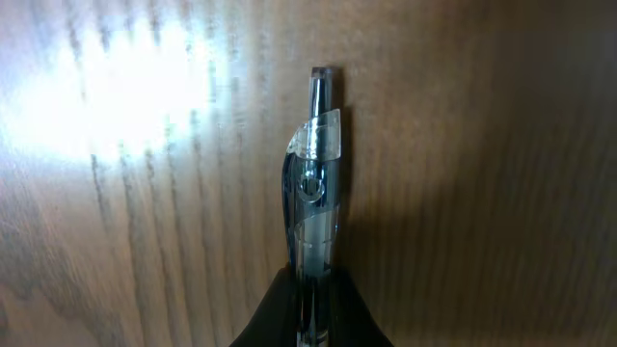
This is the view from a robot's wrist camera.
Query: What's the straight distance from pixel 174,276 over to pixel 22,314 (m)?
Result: 0.060 metres or so.
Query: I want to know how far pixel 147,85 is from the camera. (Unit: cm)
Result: 8.0 centimetres, roughly.
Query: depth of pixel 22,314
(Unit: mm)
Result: 109 millimetres.
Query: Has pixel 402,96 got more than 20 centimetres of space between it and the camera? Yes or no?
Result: no
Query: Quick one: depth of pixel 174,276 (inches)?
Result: 3.9 inches, roughly.
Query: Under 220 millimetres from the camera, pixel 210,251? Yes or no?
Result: yes
